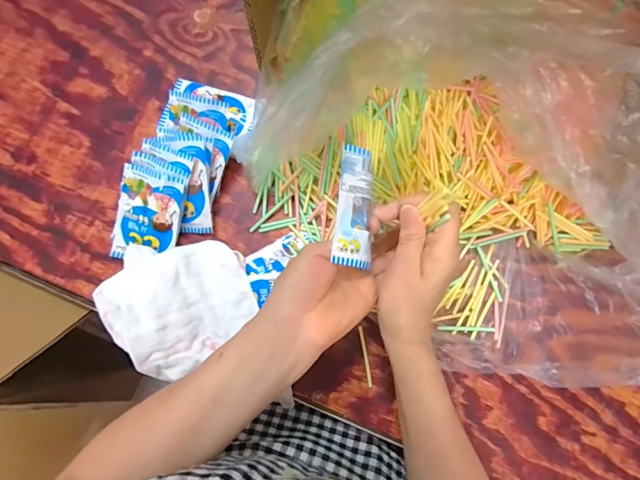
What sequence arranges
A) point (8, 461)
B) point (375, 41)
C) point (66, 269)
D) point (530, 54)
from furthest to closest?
point (66, 269) → point (8, 461) → point (375, 41) → point (530, 54)

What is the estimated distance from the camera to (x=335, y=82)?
1.064 feet

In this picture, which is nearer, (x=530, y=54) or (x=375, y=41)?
(x=530, y=54)

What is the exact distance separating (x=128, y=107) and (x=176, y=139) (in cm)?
10.5

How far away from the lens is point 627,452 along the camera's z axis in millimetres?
353

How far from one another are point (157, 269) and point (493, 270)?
35.2 cm

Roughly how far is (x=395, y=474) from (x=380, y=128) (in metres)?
0.362

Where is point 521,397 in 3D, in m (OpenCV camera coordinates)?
(0.211, 0.164, 0.370)

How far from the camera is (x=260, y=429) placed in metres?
0.389

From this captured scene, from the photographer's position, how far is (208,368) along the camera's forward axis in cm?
29.7

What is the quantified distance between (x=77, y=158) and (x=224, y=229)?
194mm

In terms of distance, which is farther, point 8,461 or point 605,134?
point 8,461

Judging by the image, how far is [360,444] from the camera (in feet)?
1.262

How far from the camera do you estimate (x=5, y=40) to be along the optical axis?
0.483 m

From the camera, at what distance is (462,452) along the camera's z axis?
11.68 inches

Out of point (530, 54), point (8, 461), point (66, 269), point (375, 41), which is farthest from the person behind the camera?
point (66, 269)

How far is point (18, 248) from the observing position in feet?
1.415

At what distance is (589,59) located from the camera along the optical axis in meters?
0.249

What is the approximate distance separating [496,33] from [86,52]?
0.475 m

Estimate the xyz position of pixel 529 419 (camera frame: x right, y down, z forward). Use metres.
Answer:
(0.217, 0.185, 0.366)

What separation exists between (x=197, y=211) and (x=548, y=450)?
442 millimetres

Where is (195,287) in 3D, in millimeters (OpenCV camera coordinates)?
(-128, 48, 395)

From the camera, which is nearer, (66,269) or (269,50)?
(269,50)
